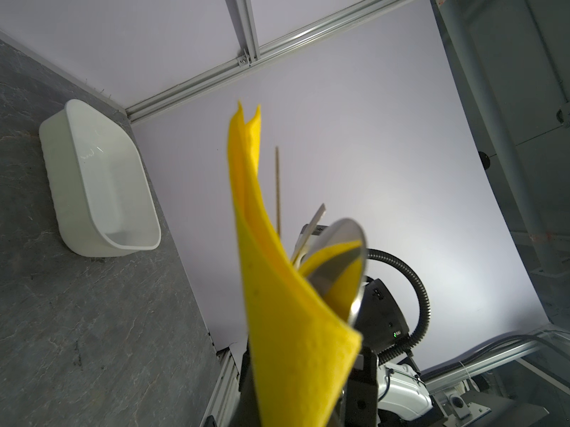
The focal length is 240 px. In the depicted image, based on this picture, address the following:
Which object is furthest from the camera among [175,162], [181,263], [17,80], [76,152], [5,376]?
[175,162]

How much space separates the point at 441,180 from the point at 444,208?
0.259 feet

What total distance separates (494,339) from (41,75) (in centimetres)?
123.8

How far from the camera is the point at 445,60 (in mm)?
726

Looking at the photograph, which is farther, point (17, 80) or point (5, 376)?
point (17, 80)

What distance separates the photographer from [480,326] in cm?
74.3

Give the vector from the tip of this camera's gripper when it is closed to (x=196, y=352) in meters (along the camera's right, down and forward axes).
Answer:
(-0.204, 0.254, 0.464)

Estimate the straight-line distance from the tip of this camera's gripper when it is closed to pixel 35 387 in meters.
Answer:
0.326

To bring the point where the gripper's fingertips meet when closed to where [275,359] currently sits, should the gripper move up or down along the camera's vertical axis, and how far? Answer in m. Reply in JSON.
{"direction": "up", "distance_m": 0.017}

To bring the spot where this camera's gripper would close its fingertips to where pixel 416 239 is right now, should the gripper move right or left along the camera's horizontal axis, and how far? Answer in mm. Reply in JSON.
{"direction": "right", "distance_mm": 400}

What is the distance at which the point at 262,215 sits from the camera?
6.5 centimetres

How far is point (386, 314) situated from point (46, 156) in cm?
49.9

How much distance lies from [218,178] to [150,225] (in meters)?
0.283

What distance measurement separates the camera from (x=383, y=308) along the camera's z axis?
247 millimetres

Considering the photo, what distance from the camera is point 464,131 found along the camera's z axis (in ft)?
2.424

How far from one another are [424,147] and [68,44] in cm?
88.9

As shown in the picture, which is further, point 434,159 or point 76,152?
point 434,159

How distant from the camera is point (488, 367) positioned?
716mm

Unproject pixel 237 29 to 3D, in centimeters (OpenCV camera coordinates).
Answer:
(-11.8, -42.6, 58.6)

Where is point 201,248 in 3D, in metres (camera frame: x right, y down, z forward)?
(-0.250, 0.097, 0.710)

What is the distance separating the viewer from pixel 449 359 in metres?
0.753

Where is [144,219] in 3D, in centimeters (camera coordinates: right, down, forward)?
(-28.1, 1.1, 47.1)

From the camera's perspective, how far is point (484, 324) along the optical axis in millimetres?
742

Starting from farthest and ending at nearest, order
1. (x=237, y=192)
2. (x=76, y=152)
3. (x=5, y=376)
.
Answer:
1. (x=76, y=152)
2. (x=5, y=376)
3. (x=237, y=192)

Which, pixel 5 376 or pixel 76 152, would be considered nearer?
pixel 5 376

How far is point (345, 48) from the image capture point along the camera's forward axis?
0.711m

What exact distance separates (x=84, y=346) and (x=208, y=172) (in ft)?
1.611
